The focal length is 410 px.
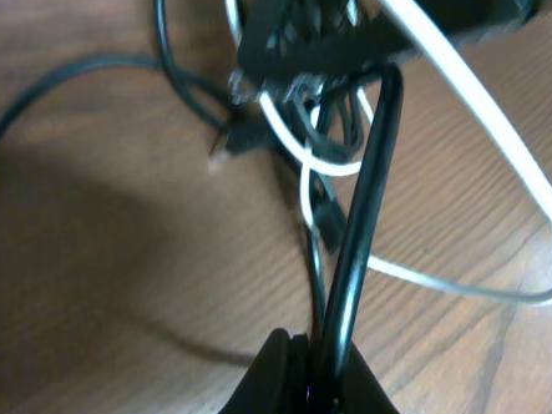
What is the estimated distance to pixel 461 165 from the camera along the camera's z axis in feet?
0.76

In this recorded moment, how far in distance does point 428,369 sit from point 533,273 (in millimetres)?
97

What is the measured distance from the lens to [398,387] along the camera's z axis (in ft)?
0.59

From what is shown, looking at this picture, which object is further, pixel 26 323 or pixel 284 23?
pixel 26 323

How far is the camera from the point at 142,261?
0.16 metres

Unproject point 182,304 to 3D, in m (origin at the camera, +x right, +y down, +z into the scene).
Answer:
(-0.036, 0.038, 0.161)

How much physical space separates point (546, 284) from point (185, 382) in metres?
0.21

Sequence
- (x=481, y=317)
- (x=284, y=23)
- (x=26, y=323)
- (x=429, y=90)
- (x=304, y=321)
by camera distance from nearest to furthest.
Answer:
(x=284, y=23), (x=26, y=323), (x=304, y=321), (x=481, y=317), (x=429, y=90)

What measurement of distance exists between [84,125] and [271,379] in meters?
0.14

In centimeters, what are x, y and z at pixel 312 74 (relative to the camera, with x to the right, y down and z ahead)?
(1.0, -3.7, 11.2)

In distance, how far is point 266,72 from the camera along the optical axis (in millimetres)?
121

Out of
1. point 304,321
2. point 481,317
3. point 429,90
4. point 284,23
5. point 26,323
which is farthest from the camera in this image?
point 429,90

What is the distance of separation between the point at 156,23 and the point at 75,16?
3.3 cm

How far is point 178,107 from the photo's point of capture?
7.26 inches

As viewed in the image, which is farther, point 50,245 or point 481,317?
point 481,317

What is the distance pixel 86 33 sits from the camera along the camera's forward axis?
0.18m

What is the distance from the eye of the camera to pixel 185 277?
164mm

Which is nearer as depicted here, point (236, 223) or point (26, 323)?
point (26, 323)

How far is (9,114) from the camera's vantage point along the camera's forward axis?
16.1 cm

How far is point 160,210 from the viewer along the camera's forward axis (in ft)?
0.55

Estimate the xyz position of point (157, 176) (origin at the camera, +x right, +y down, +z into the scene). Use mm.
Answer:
(-49, -13, 172)

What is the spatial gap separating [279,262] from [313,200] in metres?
0.03

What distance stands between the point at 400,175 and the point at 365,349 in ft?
0.30
